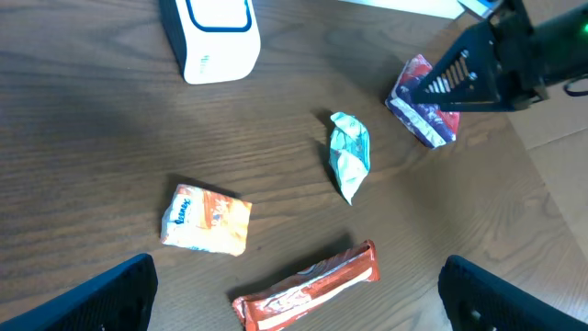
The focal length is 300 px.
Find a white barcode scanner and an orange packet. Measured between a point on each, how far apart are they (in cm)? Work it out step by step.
White barcode scanner: at (209, 26), depth ≈ 30.8 cm
Orange packet: at (268, 309), depth ≈ 28.0 cm
Difference in the image plane ≈ 28.7 cm
Depth difference = 30.8 − 28.0 = 2.8 cm
Straight-line distance = √(difference in the image plane² + depth difference²) = √(28.7² + 2.8²) = 28.8 cm
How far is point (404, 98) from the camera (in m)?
0.491
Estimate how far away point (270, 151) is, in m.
0.372
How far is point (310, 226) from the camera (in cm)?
36.3
